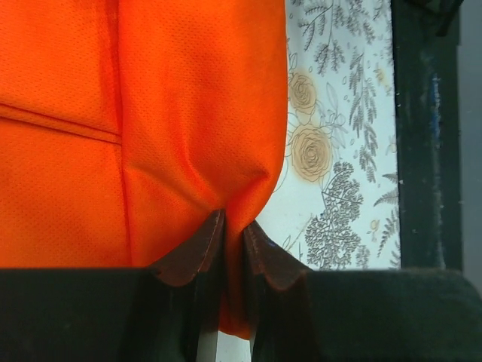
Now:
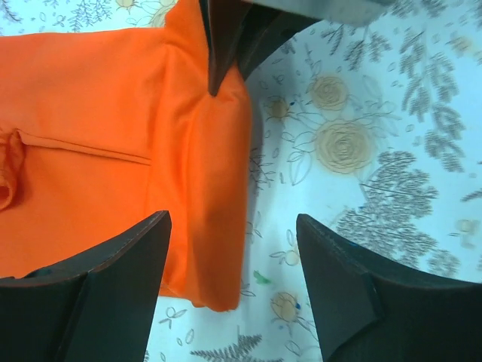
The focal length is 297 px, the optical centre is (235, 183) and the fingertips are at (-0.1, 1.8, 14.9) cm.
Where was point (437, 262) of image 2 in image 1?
[360, 255]
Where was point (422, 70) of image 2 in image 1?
[360, 90]
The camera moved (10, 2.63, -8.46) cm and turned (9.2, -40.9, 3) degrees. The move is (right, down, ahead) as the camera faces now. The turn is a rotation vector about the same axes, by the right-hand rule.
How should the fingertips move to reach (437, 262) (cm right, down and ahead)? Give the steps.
Same point in image 1: (360, 255)
Lens distortion: small
Without the rotation = (360, 255) rotated by (-9.2, 40.9, -3) degrees = (903, 406)
Disparity in x = 903 − 437 = 466 px
Pixels from centre = 903 − 235 = 668 px
Depth = (focal length × move right − pixels from centre × move ahead) ÷ disparity = (297 × 10 − 668 × (-8.46)) ÷ 466 = (2970 − (-5651.28)) ÷ 466 = 8621.28 ÷ 466 = 18.5 cm
Right of the camera ≈ 12.9 cm
Down from the camera ≈ 5.0 cm
From the fingertips = (right, down, depth) − fingertips = (12.9, 5.0, 18.5) − (-0.1, 1.8, 14.9) = (13.0, 3.2, 3.6) cm
Would the fingertips close on that exact spot? no
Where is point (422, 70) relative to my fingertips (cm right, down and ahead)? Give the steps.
Same point in image 1: (360, 90)
Lens distortion: small
Without the rotation = (360, 90) rotated by (-9.2, 40.9, -3) degrees = (789, 56)
Disparity in x = 789 − 422 = 367 px
Pixels from centre = 789 − 235 = 554 px
Depth = (focal length × move right − pixels from centre × move ahead) ÷ disparity = (297 × 10 − 554 × (-8.46)) ÷ 367 = (2970 − (-4686.84)) ÷ 367 = 7656.84 ÷ 367 = 20.9 cm
Right of the camera ≈ 13.4 cm
Down from the camera ≈ -8.1 cm
From the fingertips = (right, down, depth) − fingertips = (13.4, -8.1, 20.9) − (-0.1, 1.8, 14.9) = (13.5, -9.9, 6.0) cm
Would the fingertips close on that exact spot? no
